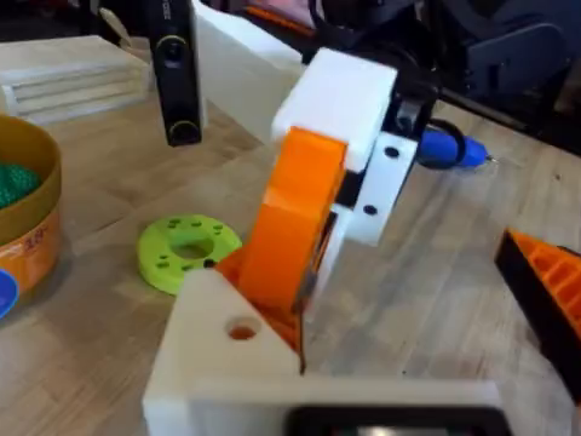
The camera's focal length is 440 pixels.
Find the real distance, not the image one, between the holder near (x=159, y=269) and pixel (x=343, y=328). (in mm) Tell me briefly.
The holder near (x=159, y=269) and pixel (x=343, y=328) sit about 157 millimetres from each other.
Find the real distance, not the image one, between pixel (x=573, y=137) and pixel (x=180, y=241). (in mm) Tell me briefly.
Pixel (x=573, y=137) and pixel (x=180, y=241) sit about 1621 millimetres from each other.
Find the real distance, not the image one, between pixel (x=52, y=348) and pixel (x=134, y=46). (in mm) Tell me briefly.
Pixel (x=52, y=348) and pixel (x=134, y=46) sit about 463 millimetres from each other.
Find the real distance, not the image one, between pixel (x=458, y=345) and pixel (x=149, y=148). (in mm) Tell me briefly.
Pixel (x=458, y=345) and pixel (x=149, y=148) sit about 394 millimetres from each other.
